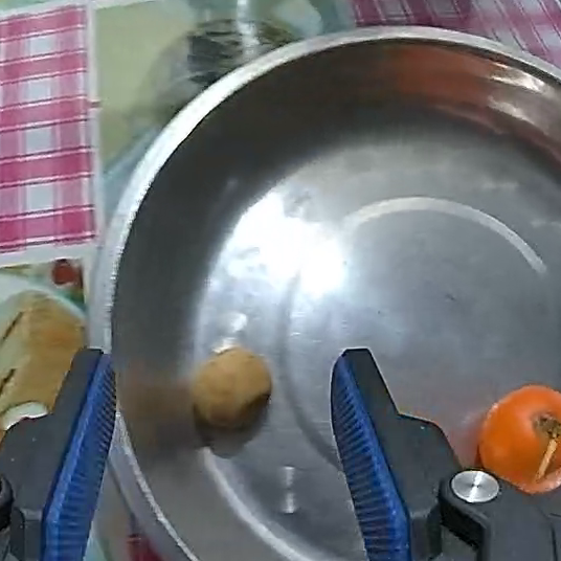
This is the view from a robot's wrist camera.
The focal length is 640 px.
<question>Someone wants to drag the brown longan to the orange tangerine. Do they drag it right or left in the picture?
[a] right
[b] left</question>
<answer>a</answer>
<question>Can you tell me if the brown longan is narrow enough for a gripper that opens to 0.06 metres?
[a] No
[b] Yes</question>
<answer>b</answer>
